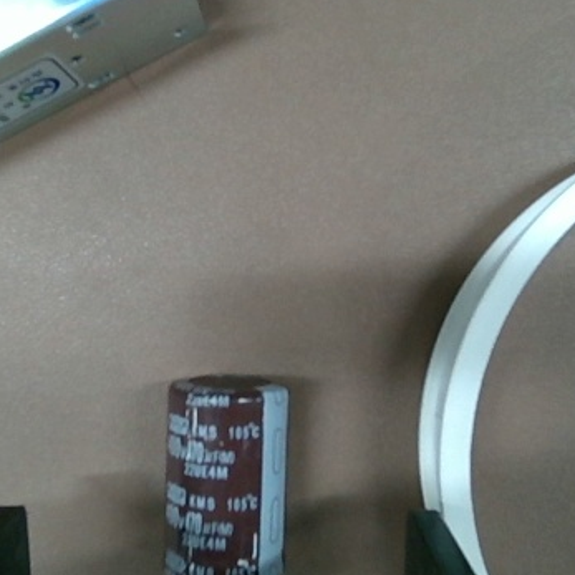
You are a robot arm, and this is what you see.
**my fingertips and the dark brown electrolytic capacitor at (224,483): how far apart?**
Around 28mm, I'd say.

